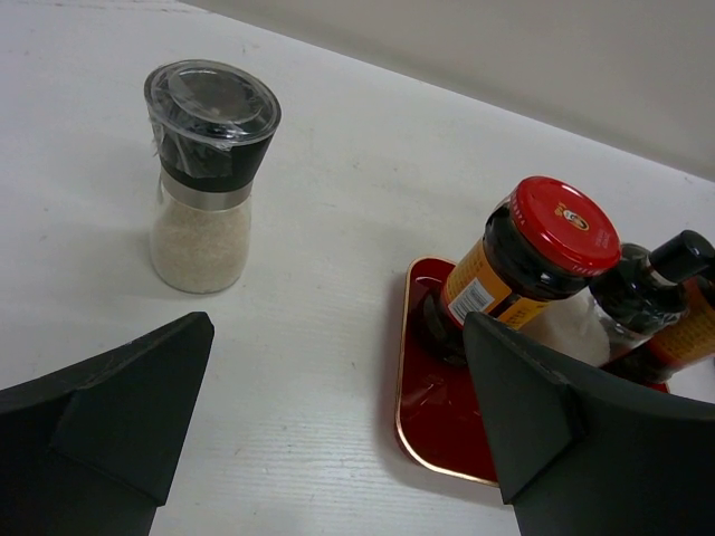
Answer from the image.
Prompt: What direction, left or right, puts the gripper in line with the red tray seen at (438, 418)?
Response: Right, no doubt.

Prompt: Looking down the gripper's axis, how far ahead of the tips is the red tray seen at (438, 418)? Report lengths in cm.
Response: 2.8 centimeters from the fingertips.

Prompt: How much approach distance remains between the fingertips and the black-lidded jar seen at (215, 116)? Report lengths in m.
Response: 0.097 meters in the pointing direction.

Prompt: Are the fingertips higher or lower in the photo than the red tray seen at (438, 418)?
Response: The fingertips are higher in the photo.

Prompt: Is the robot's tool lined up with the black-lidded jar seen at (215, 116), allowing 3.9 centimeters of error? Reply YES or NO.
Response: NO

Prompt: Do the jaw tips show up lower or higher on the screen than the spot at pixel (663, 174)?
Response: The jaw tips are lower in the image.

